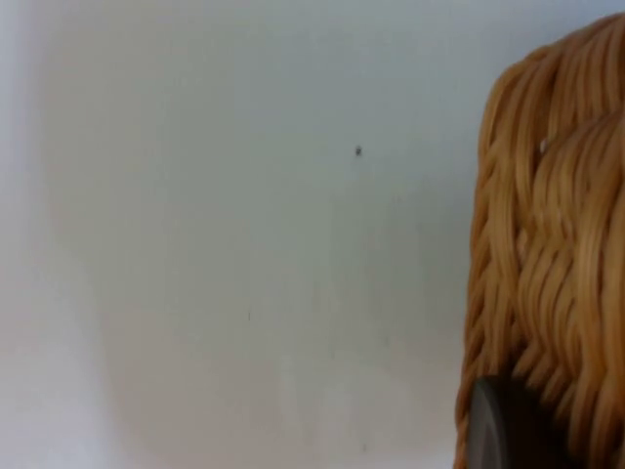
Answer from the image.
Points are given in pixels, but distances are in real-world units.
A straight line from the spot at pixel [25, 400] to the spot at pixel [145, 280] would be 5 centimeters long.
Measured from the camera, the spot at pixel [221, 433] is 21 centimeters away.
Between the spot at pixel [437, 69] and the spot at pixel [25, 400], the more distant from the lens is the spot at pixel [437, 69].
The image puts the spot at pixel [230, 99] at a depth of 21 centimeters.
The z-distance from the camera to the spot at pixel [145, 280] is 20 centimeters.
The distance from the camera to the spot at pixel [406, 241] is 23 centimeters.
